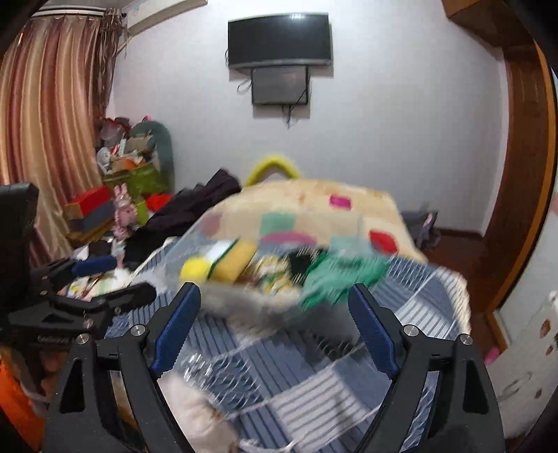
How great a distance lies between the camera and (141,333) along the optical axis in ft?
0.220

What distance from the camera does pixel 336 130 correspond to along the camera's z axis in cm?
136.2

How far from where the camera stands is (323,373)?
186 millimetres

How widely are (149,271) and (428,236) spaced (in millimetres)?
1696

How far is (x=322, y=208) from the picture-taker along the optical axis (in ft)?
2.400

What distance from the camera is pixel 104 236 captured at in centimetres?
91.9

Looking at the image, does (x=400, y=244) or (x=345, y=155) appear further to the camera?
(x=345, y=155)

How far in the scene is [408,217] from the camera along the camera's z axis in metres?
1.414

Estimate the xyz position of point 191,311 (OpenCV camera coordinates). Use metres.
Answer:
(-0.040, 0.040, 0.097)

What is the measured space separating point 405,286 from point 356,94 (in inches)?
57.02

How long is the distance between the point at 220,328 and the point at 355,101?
1.553 m

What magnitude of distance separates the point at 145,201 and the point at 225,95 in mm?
985

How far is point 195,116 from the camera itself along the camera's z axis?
1469 mm

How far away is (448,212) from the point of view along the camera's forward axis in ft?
4.749

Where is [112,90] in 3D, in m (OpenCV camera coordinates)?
(-1.633, -1.447, 1.370)

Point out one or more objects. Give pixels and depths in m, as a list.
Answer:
- sponge (233,261): 0.238 m

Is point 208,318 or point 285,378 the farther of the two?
point 208,318
